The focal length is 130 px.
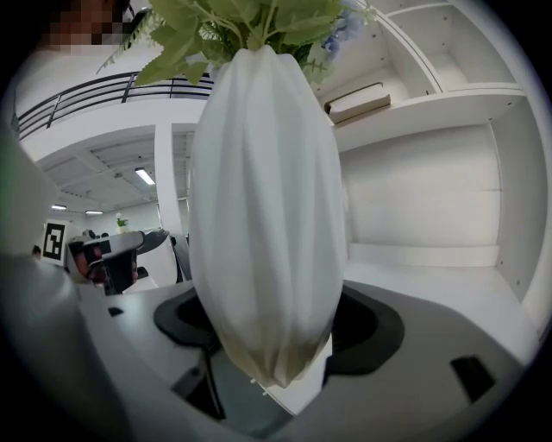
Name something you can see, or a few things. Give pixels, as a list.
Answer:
- ribbed vase [267, 215]

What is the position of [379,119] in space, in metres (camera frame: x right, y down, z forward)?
(0.265, -0.251, 0.230)

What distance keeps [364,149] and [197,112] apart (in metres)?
2.00

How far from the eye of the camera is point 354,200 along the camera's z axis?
0.54 metres

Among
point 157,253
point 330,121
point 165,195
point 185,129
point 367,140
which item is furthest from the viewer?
point 185,129

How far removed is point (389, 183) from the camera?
16.22 inches

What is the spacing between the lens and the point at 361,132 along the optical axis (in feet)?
1.02

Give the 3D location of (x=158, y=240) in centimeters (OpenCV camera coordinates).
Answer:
(-76.4, 14.6, 66.6)

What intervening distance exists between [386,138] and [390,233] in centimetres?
37.4

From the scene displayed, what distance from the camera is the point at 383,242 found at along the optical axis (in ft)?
1.50

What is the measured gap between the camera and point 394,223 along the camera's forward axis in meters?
0.42

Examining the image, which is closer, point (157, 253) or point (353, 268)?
point (353, 268)

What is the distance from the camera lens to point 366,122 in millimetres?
250

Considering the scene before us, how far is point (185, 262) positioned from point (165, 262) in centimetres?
70.3

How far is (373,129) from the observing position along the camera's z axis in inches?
11.24

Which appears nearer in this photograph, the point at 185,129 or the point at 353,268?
the point at 353,268

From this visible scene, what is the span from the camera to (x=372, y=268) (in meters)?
0.42

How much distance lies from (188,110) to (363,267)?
233.7 cm
